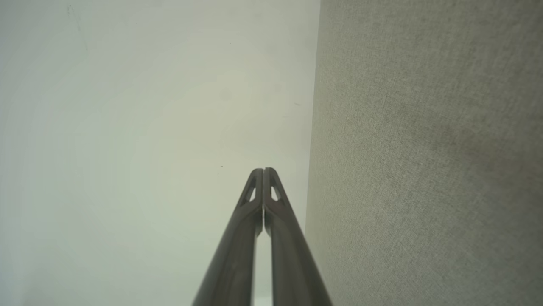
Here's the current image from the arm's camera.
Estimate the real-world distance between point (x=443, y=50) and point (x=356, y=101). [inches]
4.1
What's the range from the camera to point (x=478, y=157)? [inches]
4.1
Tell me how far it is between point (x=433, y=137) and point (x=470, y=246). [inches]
2.6
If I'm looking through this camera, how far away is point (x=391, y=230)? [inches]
6.8
